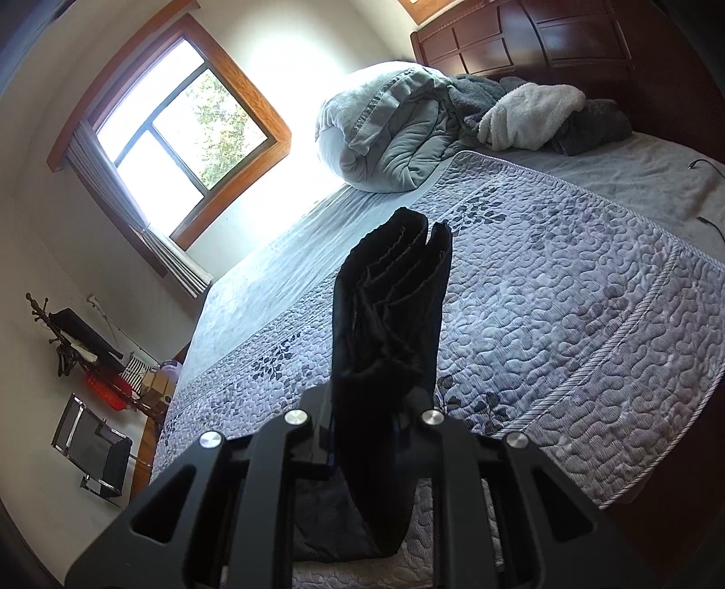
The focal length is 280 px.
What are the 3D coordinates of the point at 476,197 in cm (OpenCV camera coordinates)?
(27.2, -23.5, 59.7)

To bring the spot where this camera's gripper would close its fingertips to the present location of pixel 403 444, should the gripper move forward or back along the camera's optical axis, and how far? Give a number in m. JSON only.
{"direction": "back", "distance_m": 0.059}

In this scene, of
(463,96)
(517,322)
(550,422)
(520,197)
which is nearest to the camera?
(550,422)

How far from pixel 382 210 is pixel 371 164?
18.8cm

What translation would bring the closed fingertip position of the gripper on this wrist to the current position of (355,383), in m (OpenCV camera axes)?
(-0.003, -0.010, -0.048)

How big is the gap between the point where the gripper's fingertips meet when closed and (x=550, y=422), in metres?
0.254

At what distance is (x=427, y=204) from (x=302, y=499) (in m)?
0.725

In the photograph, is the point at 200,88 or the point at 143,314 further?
the point at 143,314

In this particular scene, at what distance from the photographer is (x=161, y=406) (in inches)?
76.75

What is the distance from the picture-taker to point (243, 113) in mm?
1667

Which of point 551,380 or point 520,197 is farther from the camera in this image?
point 520,197

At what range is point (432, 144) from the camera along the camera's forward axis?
2.819 feet

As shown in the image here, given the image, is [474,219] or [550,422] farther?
[474,219]

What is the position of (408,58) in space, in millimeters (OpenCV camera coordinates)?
(325, -1687, 1419)

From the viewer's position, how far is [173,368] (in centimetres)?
228.2

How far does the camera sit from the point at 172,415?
81.4 cm

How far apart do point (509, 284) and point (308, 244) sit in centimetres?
89.9

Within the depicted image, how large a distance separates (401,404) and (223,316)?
50.92 inches

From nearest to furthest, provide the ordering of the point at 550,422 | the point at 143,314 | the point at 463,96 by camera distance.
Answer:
the point at 550,422 < the point at 463,96 < the point at 143,314

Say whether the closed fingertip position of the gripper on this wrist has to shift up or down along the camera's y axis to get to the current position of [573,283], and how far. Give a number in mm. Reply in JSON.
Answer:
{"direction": "up", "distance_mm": 53}

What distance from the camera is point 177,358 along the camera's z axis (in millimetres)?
2482

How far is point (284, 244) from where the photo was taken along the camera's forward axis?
1328mm

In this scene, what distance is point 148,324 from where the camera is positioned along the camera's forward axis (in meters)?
2.208

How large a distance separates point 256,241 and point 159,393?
1.687m

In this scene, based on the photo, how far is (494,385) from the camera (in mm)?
304

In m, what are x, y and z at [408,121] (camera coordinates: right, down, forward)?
(0.164, -0.618, 0.841)

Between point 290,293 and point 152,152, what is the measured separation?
200.6 centimetres
